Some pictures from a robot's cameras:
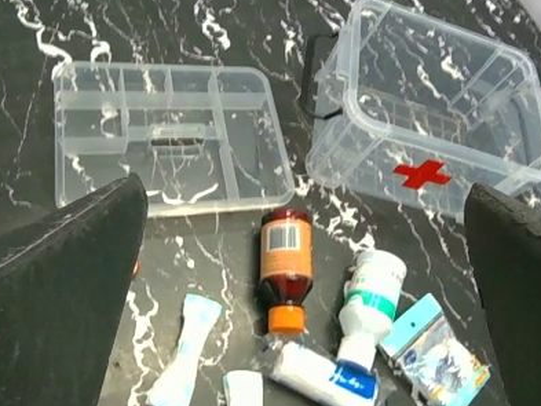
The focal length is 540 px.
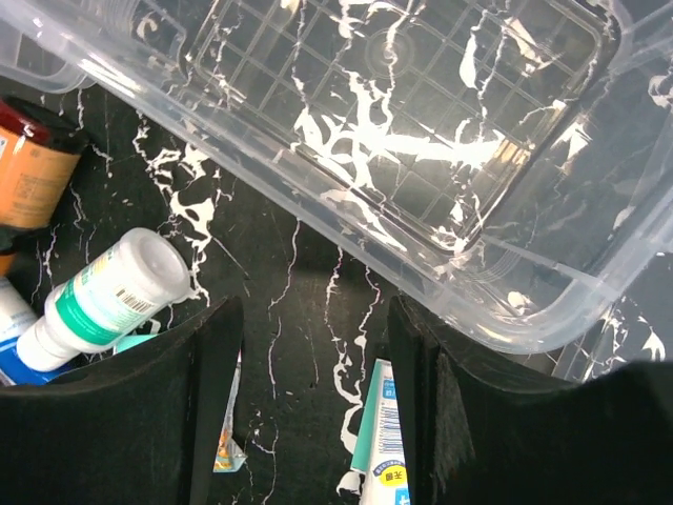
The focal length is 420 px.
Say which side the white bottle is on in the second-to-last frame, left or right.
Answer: right
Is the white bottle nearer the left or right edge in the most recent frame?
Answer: left
